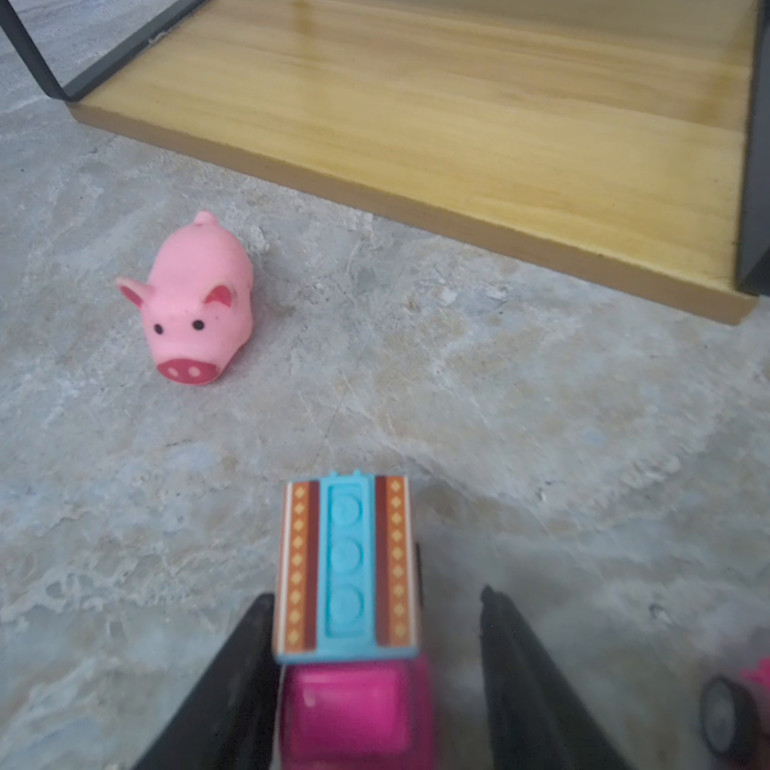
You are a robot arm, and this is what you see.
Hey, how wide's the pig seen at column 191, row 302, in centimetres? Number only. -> 3.7
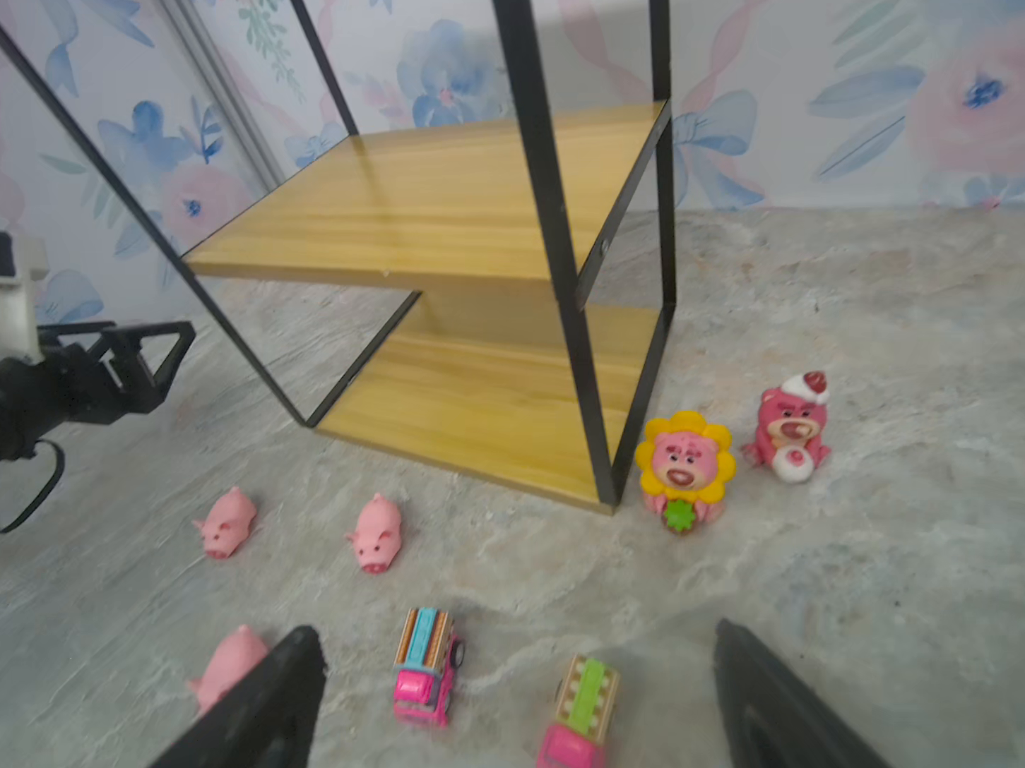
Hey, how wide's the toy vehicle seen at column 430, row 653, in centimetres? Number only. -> 3.4
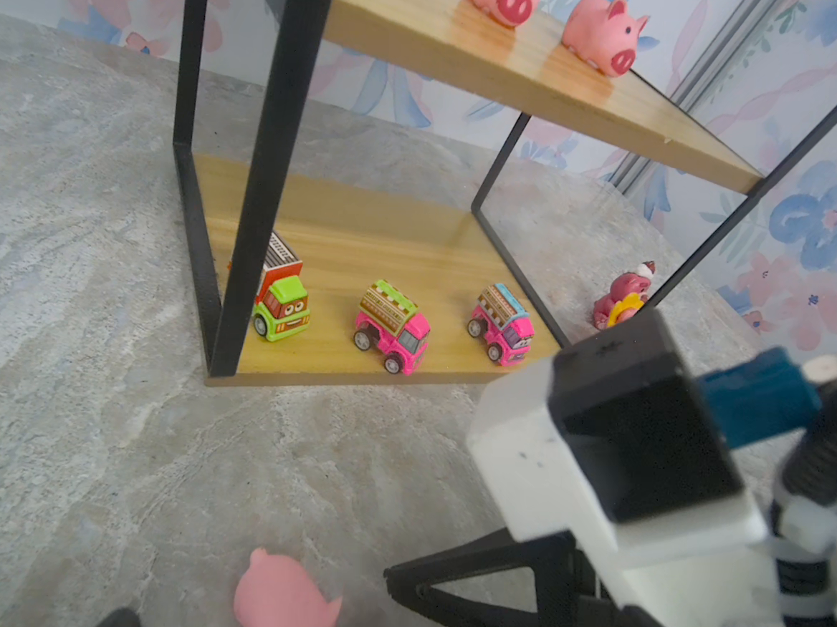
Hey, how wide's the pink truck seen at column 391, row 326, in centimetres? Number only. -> 3.4
